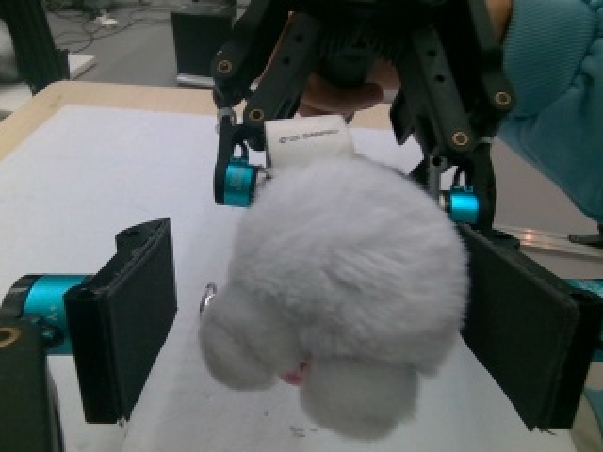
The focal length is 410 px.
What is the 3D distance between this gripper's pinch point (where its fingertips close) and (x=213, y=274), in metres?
0.227

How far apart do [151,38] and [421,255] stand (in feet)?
9.625

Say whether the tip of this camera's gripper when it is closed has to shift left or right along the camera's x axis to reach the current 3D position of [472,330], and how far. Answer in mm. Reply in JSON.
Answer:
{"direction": "right", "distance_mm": 36}

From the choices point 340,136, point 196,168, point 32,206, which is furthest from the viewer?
point 196,168

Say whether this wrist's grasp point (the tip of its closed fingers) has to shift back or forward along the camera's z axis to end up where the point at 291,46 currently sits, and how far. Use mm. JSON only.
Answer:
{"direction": "forward", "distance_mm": 33}

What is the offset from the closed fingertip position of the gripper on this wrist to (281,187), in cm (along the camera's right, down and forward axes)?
(-0.5, -1.5, -3.6)

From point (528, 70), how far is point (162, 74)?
2233 mm

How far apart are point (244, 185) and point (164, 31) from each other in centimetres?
298.7

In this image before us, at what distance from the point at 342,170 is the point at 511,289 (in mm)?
39

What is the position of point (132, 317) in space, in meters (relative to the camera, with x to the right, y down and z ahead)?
(-0.031, 0.017, 0.074)

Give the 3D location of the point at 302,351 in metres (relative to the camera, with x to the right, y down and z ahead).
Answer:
(0.000, 0.024, 0.078)

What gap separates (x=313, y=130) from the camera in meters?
0.093

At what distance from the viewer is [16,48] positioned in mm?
1106

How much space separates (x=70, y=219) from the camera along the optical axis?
36.0 centimetres

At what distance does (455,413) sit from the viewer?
262 mm

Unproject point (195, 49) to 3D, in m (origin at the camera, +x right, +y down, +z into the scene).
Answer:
(-0.530, -0.874, 1.985)

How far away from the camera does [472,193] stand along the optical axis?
0.140 m

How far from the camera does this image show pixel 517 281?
78mm

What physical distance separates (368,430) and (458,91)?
4.92 inches

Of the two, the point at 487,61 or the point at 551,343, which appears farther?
the point at 487,61

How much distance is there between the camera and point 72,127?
0.480 meters

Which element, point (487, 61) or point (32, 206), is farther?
point (32, 206)

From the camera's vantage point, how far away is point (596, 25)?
233 millimetres

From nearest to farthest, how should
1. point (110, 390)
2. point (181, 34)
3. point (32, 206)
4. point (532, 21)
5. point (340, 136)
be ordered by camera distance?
point (110, 390), point (340, 136), point (532, 21), point (32, 206), point (181, 34)

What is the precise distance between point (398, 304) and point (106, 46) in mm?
2868

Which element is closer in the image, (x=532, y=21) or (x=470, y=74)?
(x=470, y=74)

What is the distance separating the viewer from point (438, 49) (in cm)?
14.9
